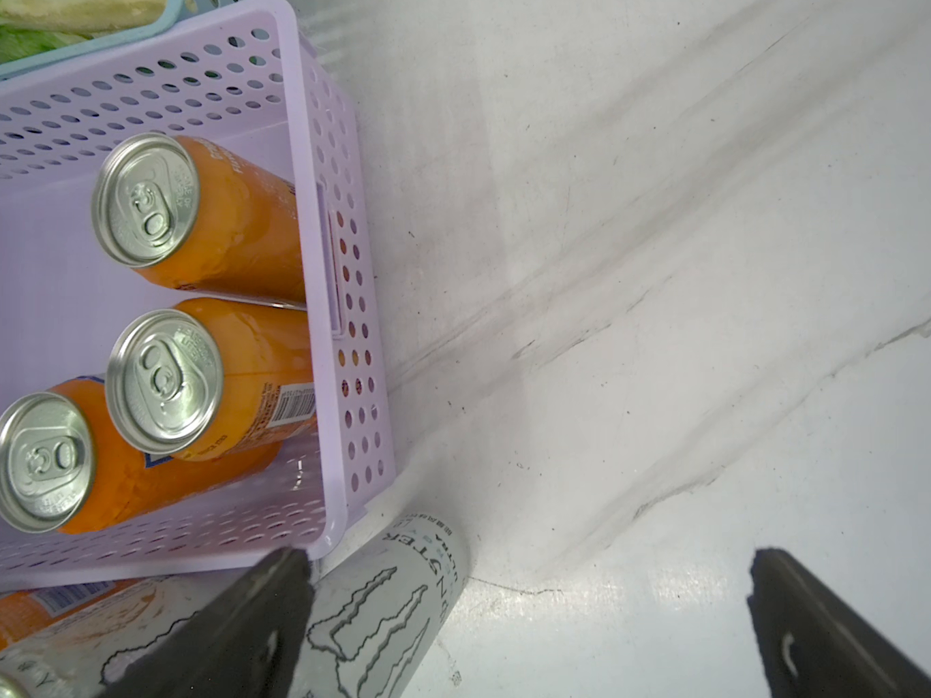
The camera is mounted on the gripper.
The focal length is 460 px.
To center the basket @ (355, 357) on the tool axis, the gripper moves 95 millimetres left and 41 millimetres down.
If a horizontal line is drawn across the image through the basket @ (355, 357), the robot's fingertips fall below it.
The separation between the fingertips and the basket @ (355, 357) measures 177 millimetres.
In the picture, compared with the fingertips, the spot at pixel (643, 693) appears lower.
